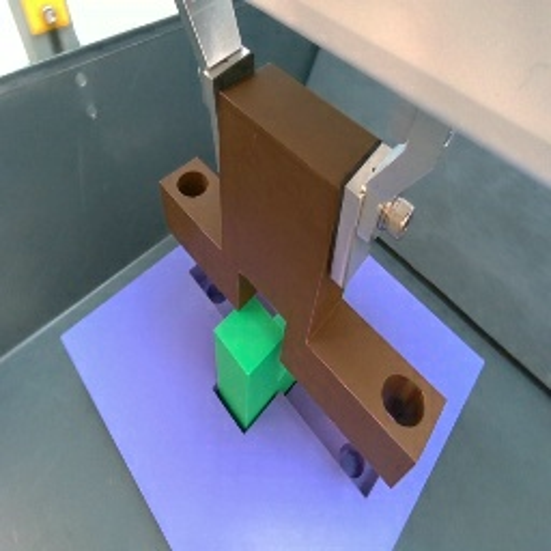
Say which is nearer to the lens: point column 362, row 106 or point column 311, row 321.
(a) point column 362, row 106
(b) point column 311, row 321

b

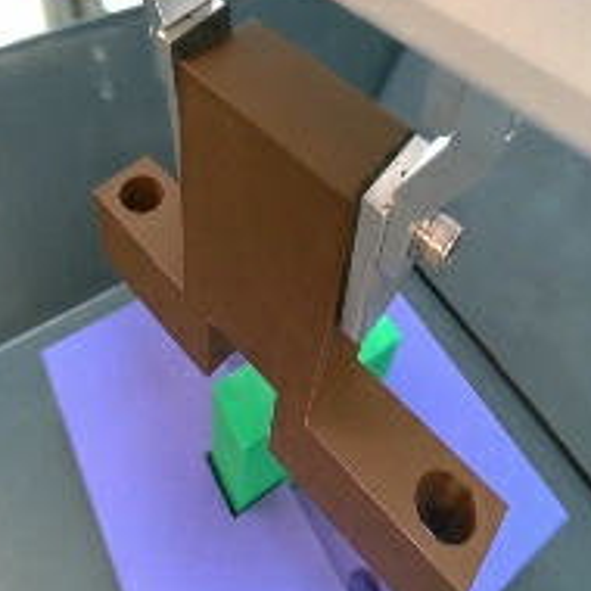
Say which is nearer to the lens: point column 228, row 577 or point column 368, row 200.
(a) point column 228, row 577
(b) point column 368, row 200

b

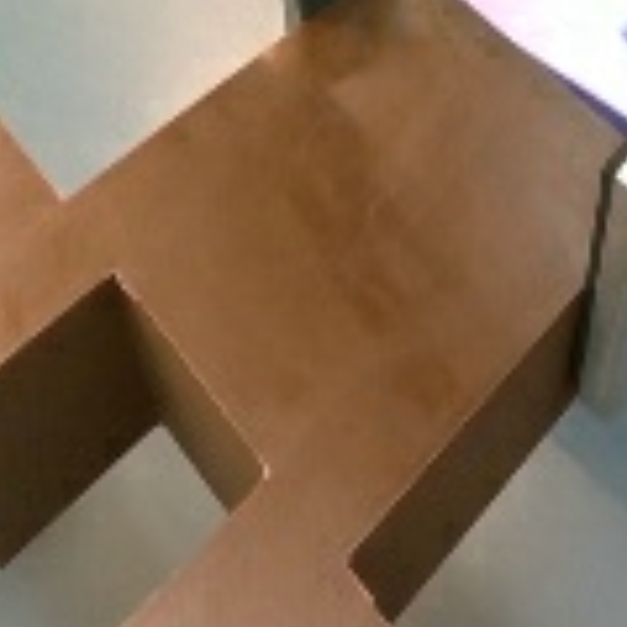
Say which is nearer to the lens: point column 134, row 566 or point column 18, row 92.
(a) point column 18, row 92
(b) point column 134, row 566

b

